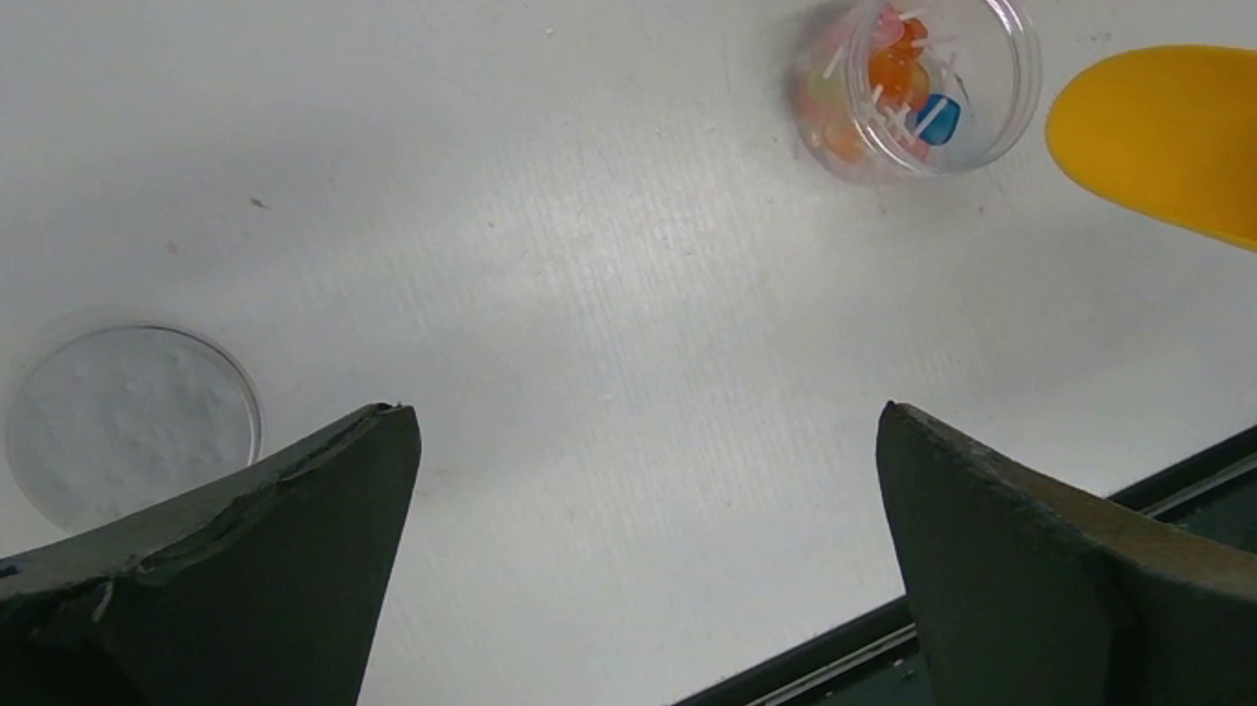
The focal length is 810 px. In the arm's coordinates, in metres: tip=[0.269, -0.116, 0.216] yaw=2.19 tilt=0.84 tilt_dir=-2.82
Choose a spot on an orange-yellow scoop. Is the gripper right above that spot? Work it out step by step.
Orange-yellow scoop: pixel (1252, 145)
Where the gripper would land: (501, 328)
Gap right in the image ~ 0.218 m
Gap up in the image ~ 0.067 m
Image right, in the arm's axes = (cos(yaw), sin(yaw)) = (cos(2.19), sin(2.19)) = (-0.580, 0.814)
Image up, in the arm's axes = (-sin(yaw), cos(yaw)) = (-0.814, -0.580)
Move = gap right * image right + gap up * image up = 0.218 * (-0.580, 0.814) + 0.067 * (-0.814, -0.580) = (-0.181, 0.139) m
Target = tip + move = (0.269, -0.116) + (-0.181, 0.139) = (0.088, 0.023) m
Distance to move = sqrt((-0.181)**2 + 0.139**2) = 0.228 m
Lined up (within 0.02 m)? 0.228 >= 0.02, so no
